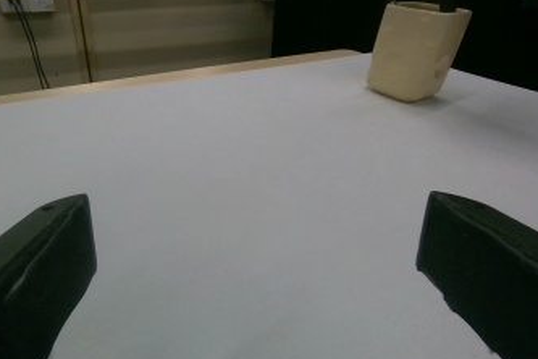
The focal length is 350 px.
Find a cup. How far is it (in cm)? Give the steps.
Position in the image: (422, 31)
Opposite edges: (376, 36), (451, 61)
Size in pixels = √((451 - 376)² + (61 - 36)²) = 79 px
Real size ≈ 9.9 cm
Distance from the camera = focal length × real size / size in pixels = 350 × 9.9 / 79 = 43.9 cm
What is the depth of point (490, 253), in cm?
7.3
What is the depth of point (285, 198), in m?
0.28
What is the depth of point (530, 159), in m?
0.35
